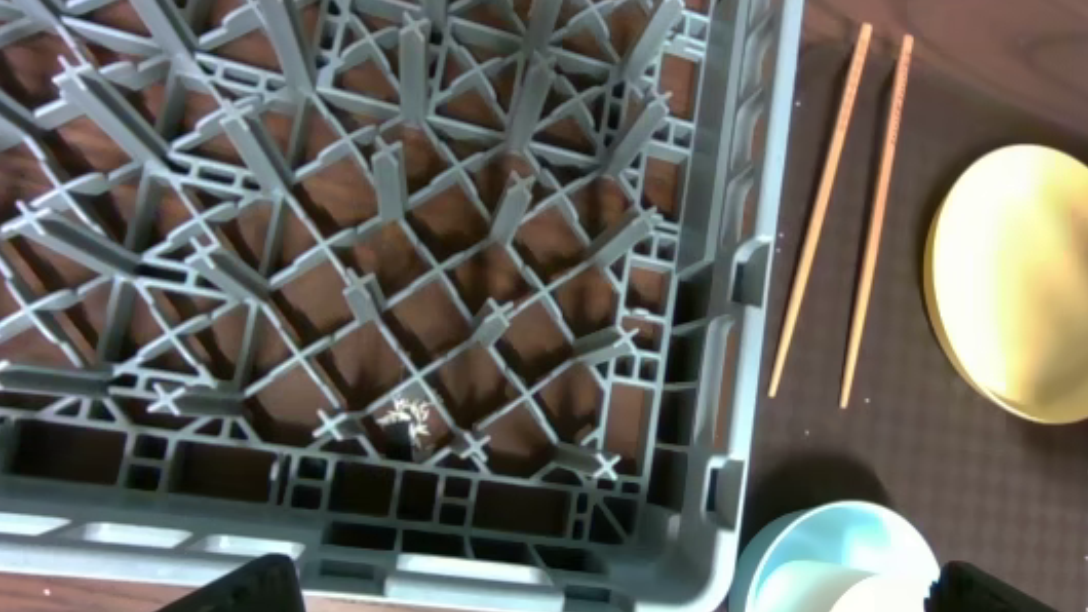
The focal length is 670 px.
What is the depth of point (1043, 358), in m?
0.45
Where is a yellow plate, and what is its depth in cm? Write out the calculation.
Position in the image: (1037, 282)
Edge pixels: (1037, 146), (1037, 419)
Apparent span = 419 - 146 = 273 px
Physical span ≈ 18.2 cm
Distance = focal length × physical span / apparent span = 670 × 18.2 / 273 = 44.7 cm
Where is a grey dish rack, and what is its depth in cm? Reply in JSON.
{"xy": [175, 446], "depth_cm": 29.2}
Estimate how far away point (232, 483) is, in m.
0.30
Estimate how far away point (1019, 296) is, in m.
0.45
